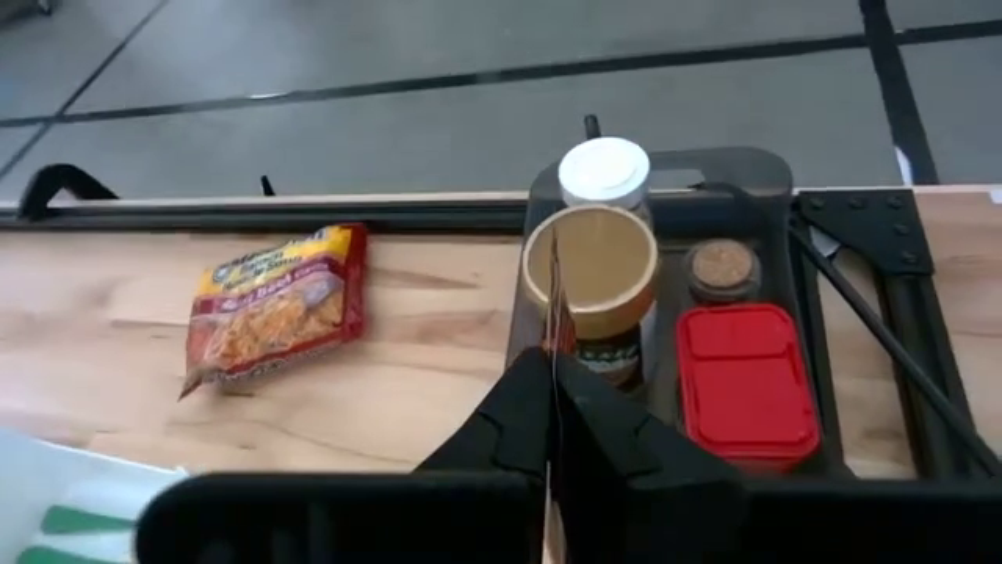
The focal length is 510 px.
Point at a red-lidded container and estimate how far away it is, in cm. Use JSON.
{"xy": [749, 415], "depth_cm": 20.6}
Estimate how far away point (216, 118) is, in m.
2.34
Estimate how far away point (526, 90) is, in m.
1.92
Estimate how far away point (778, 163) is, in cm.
27.5
